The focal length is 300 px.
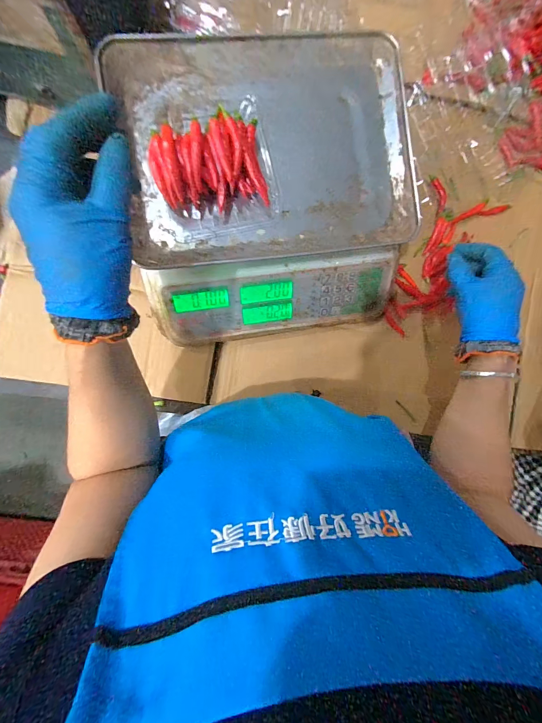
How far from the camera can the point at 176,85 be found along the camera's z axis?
330 mm

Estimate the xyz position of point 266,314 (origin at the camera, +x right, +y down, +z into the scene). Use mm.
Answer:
(-6, -65, 416)

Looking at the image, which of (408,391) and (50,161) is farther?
(408,391)

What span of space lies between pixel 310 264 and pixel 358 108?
0.183 metres

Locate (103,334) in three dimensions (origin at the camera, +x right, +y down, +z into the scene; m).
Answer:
(-0.117, -0.019, 0.211)

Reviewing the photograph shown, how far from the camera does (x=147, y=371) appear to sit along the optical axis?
1.447 ft

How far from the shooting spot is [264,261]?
0.357m

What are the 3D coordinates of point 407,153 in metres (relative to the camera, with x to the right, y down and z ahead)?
(0.157, -0.239, 0.346)

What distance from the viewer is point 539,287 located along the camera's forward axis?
0.495 meters

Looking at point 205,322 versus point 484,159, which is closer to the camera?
point 205,322

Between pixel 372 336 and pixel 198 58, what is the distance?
400 millimetres

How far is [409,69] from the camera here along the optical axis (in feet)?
1.470

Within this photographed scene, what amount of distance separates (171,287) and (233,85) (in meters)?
0.233

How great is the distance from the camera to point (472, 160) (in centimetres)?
46.7

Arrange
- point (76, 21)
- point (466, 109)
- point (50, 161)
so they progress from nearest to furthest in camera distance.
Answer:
point (50, 161), point (76, 21), point (466, 109)

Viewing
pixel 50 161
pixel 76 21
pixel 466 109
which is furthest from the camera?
pixel 466 109

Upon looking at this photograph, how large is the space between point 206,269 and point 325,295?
0.160m

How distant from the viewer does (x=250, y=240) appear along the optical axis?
33.9 centimetres

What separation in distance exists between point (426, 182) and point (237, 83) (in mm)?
299

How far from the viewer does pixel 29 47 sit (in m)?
0.323

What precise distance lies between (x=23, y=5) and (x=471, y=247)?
0.510 meters

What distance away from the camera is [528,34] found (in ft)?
1.519

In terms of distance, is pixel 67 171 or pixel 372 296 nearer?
pixel 67 171
